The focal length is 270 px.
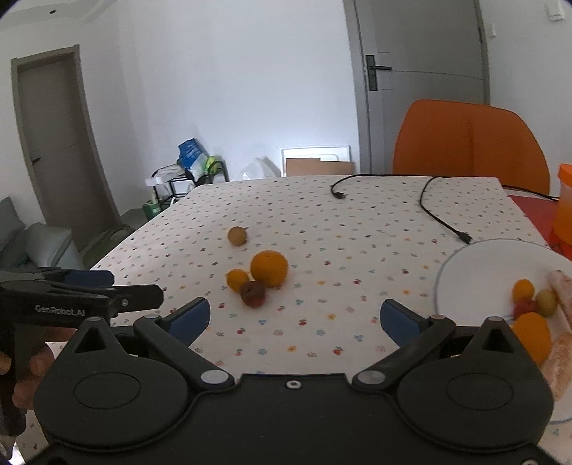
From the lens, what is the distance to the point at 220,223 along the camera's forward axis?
0.422 metres

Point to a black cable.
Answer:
(464,237)

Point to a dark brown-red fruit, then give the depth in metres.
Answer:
(253, 293), 0.243 metres

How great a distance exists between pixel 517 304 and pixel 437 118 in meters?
0.574

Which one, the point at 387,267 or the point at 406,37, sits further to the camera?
the point at 406,37

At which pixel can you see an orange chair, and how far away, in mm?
(468, 143), 576 mm

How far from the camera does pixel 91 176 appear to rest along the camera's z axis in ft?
6.563

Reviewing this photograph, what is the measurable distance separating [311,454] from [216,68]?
200.1cm

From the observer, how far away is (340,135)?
5.204 ft

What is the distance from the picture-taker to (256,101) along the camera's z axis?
160.8cm

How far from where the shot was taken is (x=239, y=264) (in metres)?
0.317

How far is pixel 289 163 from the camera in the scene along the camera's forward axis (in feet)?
5.614

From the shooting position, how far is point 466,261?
21.2 centimetres

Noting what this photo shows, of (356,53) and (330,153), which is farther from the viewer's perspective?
(330,153)

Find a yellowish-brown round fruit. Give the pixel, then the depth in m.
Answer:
(237, 235), 0.349 m

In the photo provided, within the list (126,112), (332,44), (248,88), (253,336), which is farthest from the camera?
(126,112)

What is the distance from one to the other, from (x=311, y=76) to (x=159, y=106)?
4.104 ft

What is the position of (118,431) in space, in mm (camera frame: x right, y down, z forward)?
(-34, 37, 32)

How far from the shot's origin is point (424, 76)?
1.221 meters

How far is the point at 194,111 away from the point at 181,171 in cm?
47.2

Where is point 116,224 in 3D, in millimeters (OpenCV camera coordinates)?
(-1850, -128, 2330)

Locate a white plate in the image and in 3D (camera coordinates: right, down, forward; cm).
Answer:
[476, 272], at (17.2, 3.4, 20.9)
